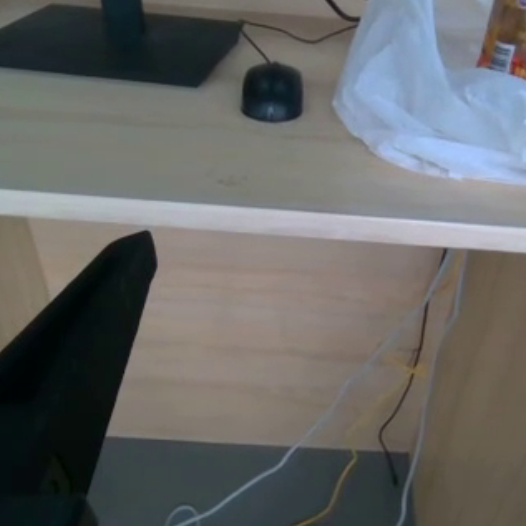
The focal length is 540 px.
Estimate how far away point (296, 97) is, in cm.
43.9
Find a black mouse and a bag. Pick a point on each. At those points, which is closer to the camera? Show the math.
Black mouse: at (272, 88), depth ≈ 43.3 cm
Bag: at (447, 116), depth ≈ 37.0 cm
Compare the depths: 37.0 < 43.3
Closer: bag
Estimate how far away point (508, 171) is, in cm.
36.8
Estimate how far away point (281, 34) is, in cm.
61.9
